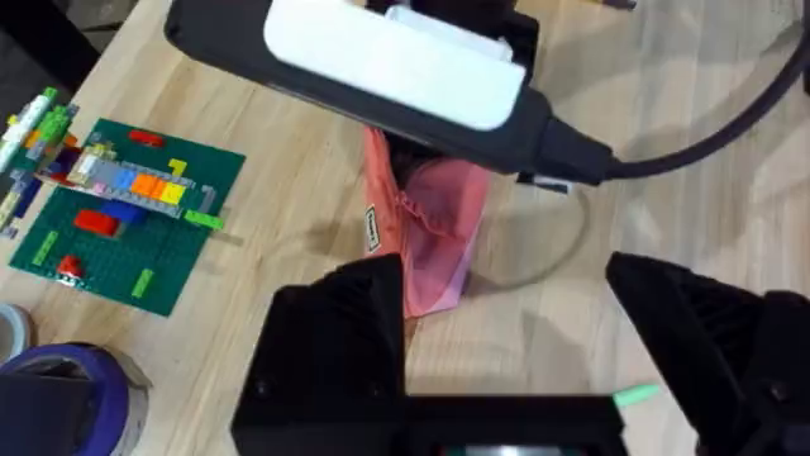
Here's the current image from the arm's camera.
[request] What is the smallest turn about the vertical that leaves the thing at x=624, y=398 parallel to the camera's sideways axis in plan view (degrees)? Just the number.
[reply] 17
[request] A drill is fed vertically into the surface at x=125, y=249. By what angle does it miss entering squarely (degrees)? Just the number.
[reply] 3
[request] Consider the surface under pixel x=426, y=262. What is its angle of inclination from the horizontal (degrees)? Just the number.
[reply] 45
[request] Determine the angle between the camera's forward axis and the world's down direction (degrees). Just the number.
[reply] 22
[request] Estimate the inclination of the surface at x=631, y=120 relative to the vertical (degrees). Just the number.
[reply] 90
